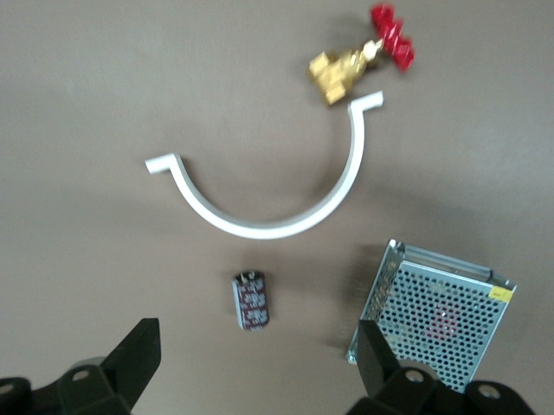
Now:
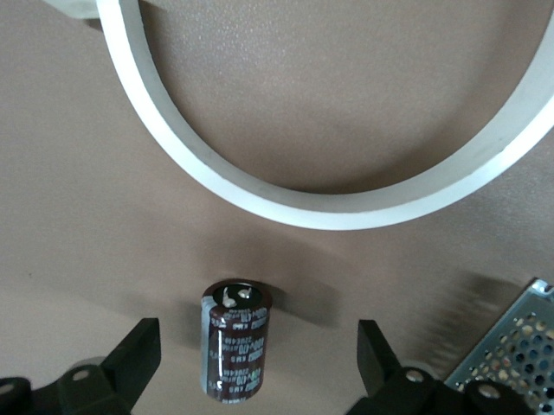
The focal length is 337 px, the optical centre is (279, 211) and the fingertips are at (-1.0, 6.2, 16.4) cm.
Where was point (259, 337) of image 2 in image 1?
[261, 293]
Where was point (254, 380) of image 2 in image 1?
[264, 317]
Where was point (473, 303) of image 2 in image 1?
[365, 259]
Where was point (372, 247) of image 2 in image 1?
[307, 240]
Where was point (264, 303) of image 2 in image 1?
[261, 277]
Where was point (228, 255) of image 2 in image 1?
[240, 260]
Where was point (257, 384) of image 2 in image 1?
[266, 318]
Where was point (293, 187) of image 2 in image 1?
[264, 220]
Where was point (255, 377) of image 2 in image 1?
[264, 315]
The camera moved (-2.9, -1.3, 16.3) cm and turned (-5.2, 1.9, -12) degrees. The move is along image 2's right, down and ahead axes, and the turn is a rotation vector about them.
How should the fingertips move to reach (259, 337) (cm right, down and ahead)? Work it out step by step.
Same point in image 1: (261, 293)
Lens distortion: small
Corrected for the turn = (261, 293) rotated by (5.2, -1.9, 12) degrees = (237, 255)
Parallax in y = 255 − 337 = -82 px
Pixels from centre = 255 − 211 = 44 px
Depth = (focal length × move down − pixels from centre × move ahead) ÷ parallax = (337 × (-1.3) − 44 × 16.3) ÷ (-82) = (-438.1 − 717.2) ÷ (-82) = -1155.3 ÷ (-82) = 14.1 cm
Right of the camera = (x − centre x) × depth ÷ focal length = (259 − 279) × 14.1 ÷ 337 = -0.8 cm
Down from the camera = (y − centre y) × depth ÷ focal length = (337 − 211) × 14.1 ÷ 337 = 5.3 cm
From the fingertips = (right, down, depth) − fingertips = (-0.8, 5.3, 14.1) − (-1.0, 6.2, 16.4) = (0.2, -0.9, -2.3) cm
Between the fingers? maybe
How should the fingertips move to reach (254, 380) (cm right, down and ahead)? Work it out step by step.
Same point in image 1: (264, 317)
Lens distortion: small
Corrected for the turn = (264, 317) rotated by (5.2, -1.9, 12) degrees = (235, 278)
Parallax in y = 278 − 380 = -102 px
Pixels from centre = 278 − 211 = 67 px
Depth = (focal length × move down − pixels from centre × move ahead) ÷ parallax = (337 × (-1.3) − 67 × 16.3) ÷ (-102) = (-438.1 − 1092.1) ÷ (-102) = -1530.2 ÷ (-102) = 15.0 cm
Right of the camera = (x − centre x) × depth ÷ focal length = (254 − 279) × 15.0 ÷ 337 = -1.1 cm
Down from the camera = (y − centre y) × depth ÷ focal length = (380 − 211) × 15.0 ÷ 337 = 7.5 cm
From the fingertips = (right, down, depth) − fingertips = (-1.1, 7.5, 15.0) − (-1.0, 6.2, 16.4) = (-0.1, 1.3, -1.4) cm
Between the fingers? maybe
